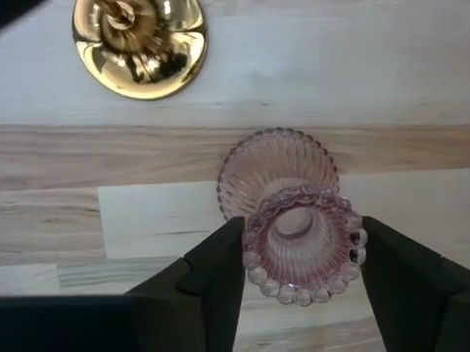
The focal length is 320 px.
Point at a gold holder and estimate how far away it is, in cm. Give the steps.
Pixel: (140, 37)
Edge pixels: (77, 49), (206, 49)
Apparent size = 206 − 77 = 129 px
True size ≈ 6.3 cm
Depth = focal length × true size / apparent size = 320 × 6.3 / 129 = 15.6 cm
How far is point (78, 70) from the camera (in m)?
0.161
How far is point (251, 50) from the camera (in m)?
0.168
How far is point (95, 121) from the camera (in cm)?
16.7
